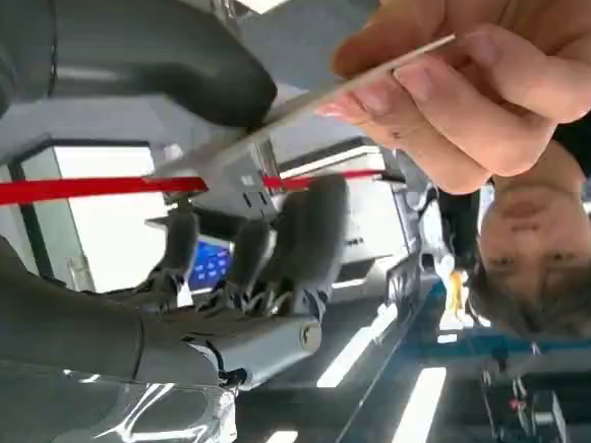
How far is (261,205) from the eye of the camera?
139.8 cm

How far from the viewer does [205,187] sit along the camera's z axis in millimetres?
1365

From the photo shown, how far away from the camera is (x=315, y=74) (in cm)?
359.3

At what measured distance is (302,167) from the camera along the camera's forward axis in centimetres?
760.9

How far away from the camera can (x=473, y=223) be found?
1.844 metres
